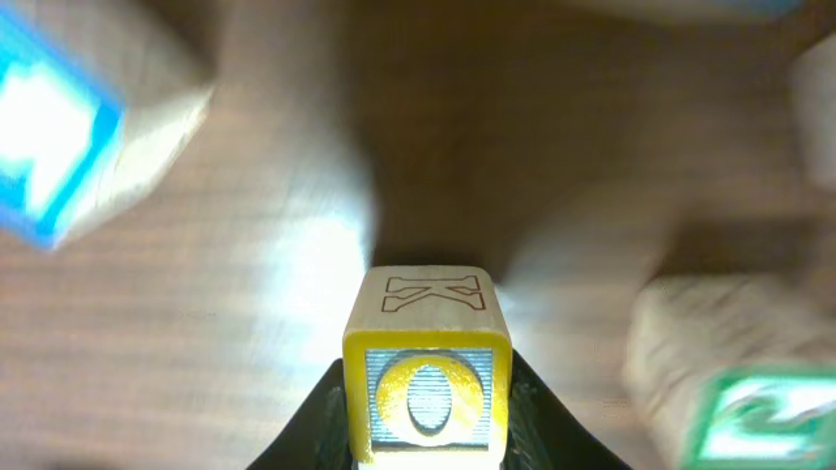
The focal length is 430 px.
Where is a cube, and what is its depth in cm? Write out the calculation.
Pixel: (427, 353)
Opposite edges: (345, 367), (510, 367)
Size in pixels = 510 − 345 = 165 px
Physical size ≈ 3.0 cm
Depth = focal length × physical size / size in pixels = 430 × 3.0 / 165 = 7.8 cm
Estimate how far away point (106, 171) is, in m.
0.073
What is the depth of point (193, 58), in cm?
8.7
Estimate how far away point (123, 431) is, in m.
0.141
